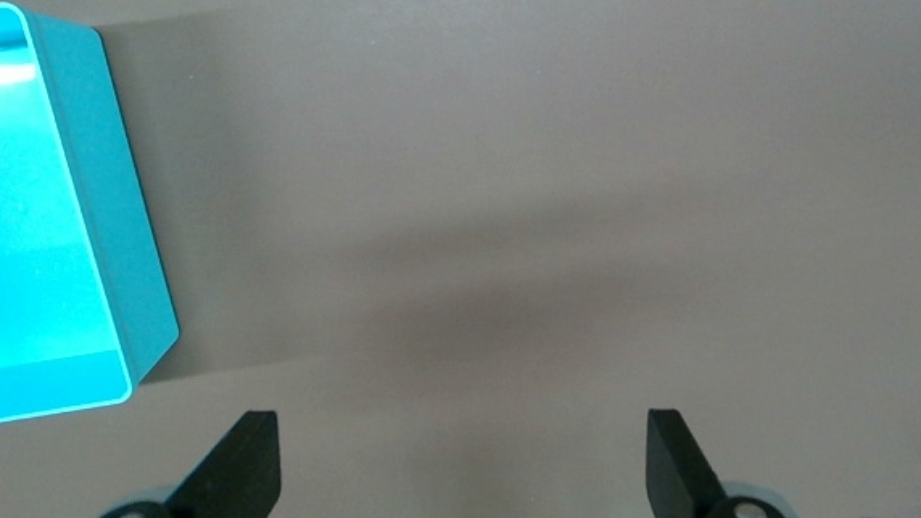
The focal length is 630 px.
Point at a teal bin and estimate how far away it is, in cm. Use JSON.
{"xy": [78, 309], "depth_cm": 60.2}
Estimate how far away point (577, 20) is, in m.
0.56
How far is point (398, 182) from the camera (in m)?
0.59
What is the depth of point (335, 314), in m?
0.61
